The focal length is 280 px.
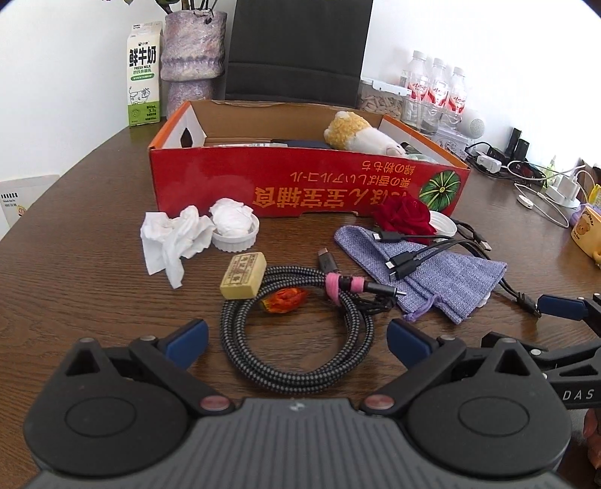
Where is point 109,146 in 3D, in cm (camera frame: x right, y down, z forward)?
(-33.0, -18.5, 38.6)

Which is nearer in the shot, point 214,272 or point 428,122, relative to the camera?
point 214,272

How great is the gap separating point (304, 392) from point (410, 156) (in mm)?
274

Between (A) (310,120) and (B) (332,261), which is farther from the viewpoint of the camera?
(A) (310,120)

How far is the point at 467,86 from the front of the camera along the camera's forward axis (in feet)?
1.81

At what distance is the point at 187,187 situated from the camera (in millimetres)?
217

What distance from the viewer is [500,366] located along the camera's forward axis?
0.07 metres

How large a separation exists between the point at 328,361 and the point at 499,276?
0.552 feet

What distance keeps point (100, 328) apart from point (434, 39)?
0.81 metres

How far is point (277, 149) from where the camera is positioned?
212mm

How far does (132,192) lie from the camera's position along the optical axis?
0.27m

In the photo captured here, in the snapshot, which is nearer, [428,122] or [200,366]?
[200,366]

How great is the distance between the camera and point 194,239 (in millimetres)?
194

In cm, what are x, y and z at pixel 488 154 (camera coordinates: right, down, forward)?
(55.9, -28.7, 64.8)

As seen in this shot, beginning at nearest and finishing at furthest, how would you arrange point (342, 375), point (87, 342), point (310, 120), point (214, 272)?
point (87, 342)
point (342, 375)
point (214, 272)
point (310, 120)

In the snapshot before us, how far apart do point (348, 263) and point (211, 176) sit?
132 mm

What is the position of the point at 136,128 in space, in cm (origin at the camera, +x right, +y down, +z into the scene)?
(-33.3, -25.4, 46.9)

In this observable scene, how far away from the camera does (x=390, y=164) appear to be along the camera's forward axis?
0.792ft

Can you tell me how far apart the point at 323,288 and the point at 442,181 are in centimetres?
19.2

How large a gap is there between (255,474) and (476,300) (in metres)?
0.21

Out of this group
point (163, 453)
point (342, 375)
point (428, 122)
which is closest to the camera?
point (163, 453)

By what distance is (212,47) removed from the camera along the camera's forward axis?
16.07 inches

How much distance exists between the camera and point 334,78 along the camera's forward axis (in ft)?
1.51
